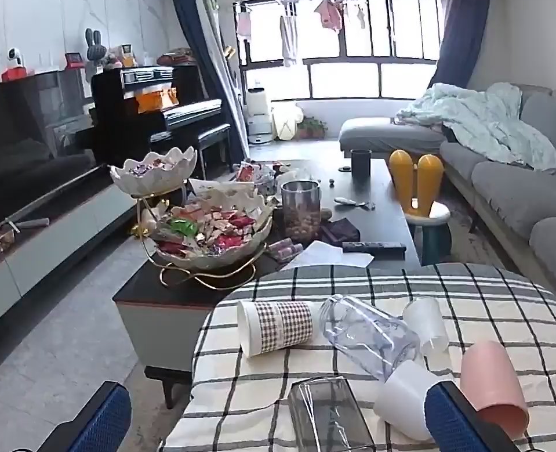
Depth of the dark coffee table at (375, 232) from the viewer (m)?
The estimated depth of the dark coffee table at (375, 232) from the camera is 0.95 metres.
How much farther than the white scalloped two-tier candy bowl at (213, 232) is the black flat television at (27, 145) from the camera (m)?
The front-to-back separation from the white scalloped two-tier candy bowl at (213, 232) back to the black flat television at (27, 145) is 0.79 metres.
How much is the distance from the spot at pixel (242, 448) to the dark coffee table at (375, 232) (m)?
As the crow flies, the spot at pixel (242, 448) to the dark coffee table at (375, 232) is 0.74 metres.
